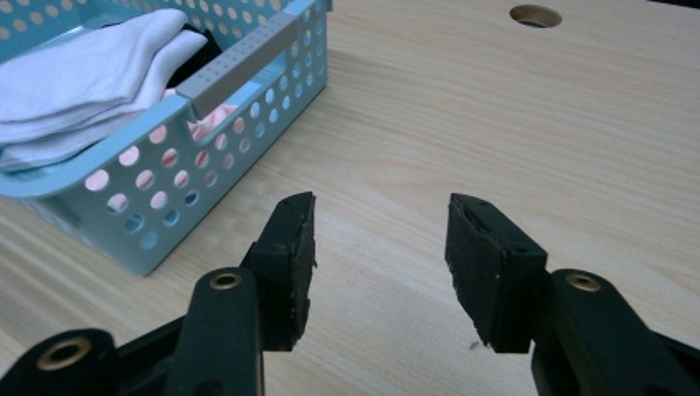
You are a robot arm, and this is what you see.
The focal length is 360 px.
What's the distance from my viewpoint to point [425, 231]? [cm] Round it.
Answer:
Somewhere near 20cm.
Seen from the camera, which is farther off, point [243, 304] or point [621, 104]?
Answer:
I think point [621, 104].
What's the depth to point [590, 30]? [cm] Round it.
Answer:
33cm from the camera.
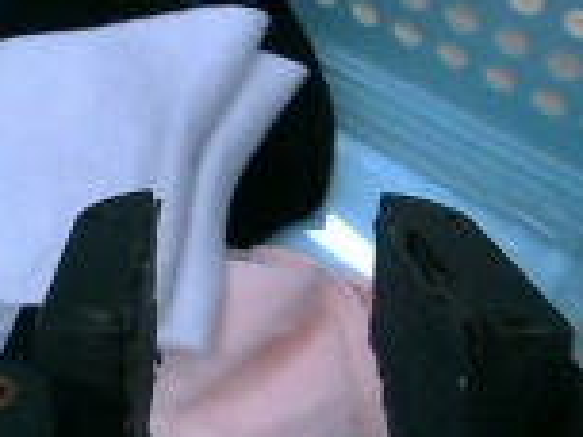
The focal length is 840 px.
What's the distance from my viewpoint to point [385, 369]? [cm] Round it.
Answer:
Somewhere near 10cm.
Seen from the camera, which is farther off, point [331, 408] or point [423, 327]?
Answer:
I think point [331, 408].
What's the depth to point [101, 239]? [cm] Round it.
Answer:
9cm from the camera.
